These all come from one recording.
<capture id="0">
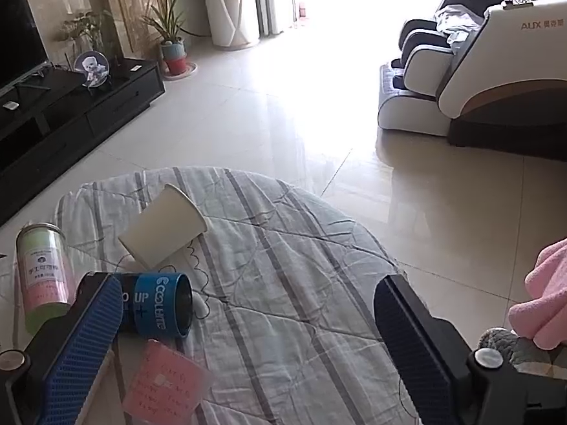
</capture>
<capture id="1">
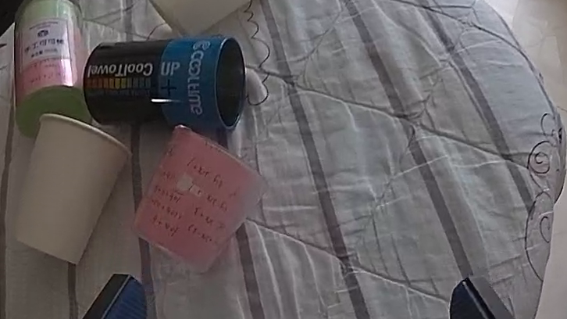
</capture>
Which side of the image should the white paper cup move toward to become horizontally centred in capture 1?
right

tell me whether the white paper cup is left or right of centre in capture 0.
left

